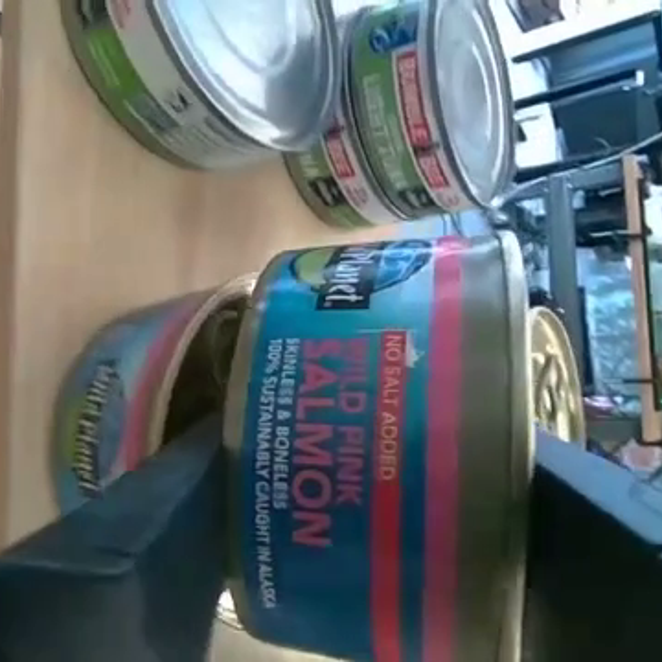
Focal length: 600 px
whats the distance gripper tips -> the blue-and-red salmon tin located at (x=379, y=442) approx 2.6cm
